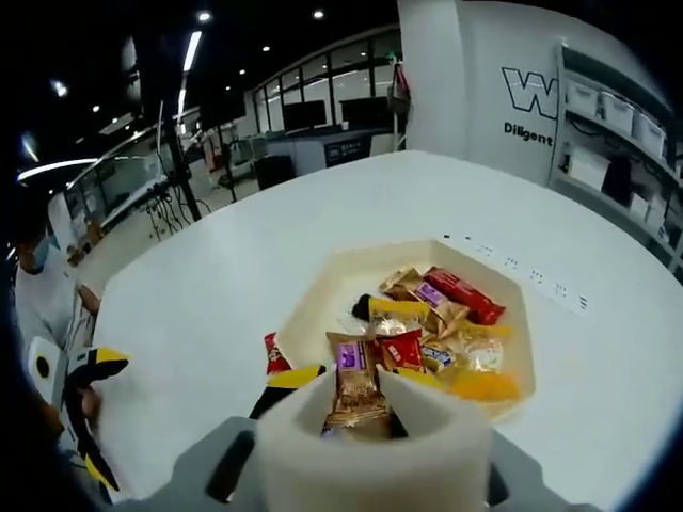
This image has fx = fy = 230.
1. How far does the purple label seen at (351, 360) lie from the point of view of this shot? Measure in millimetres. Leave out the unit.
125
2. Is it the red snack seen at (273, 354) or the cream tray seen at (320, 301) that's closer to the camera?
red snack
3. At what distance from the camera does the spot at (221, 138) appear? Measure in millimetres. Leave out the unit.
1834
4. Which is closer: the spot at (211, 220), the spot at (474, 140)?
spot at (211, 220)
5. Estimate the camera's range to the spot at (404, 216). Measure in millimetres. Leave out the unit.
375
